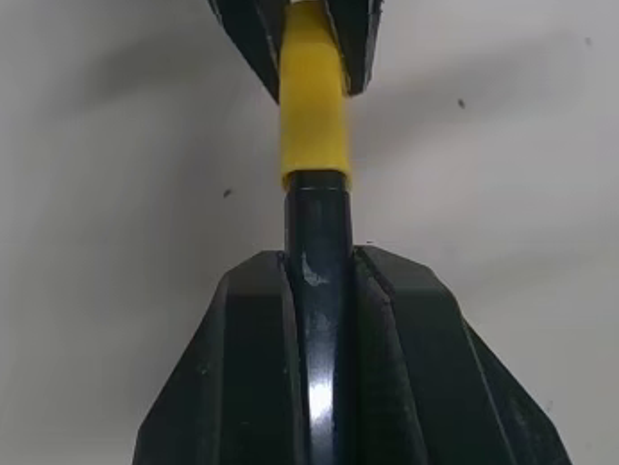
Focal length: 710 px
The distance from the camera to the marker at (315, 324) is 8.8 cm.
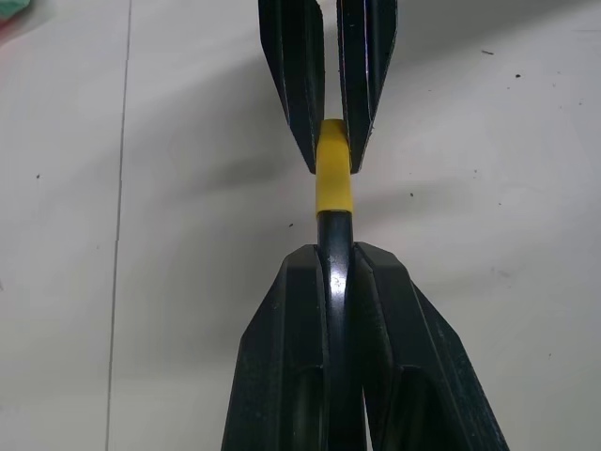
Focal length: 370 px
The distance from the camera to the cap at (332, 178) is 10.3 cm.
